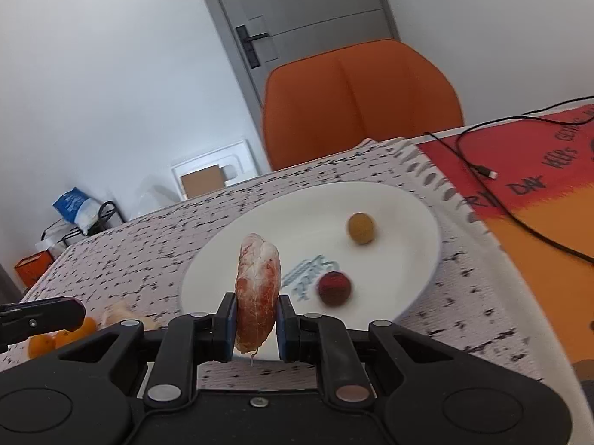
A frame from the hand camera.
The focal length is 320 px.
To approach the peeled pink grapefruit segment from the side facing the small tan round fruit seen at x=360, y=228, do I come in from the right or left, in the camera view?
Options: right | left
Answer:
right
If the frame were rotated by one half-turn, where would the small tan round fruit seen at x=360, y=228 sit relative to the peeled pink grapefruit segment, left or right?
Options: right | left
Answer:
left
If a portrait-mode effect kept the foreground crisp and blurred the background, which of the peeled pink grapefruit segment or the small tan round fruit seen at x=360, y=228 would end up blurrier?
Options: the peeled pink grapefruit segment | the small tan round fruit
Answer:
the small tan round fruit
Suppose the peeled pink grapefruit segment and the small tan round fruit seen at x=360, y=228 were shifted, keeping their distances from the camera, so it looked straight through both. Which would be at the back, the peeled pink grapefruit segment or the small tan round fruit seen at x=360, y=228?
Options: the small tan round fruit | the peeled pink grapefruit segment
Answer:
the small tan round fruit
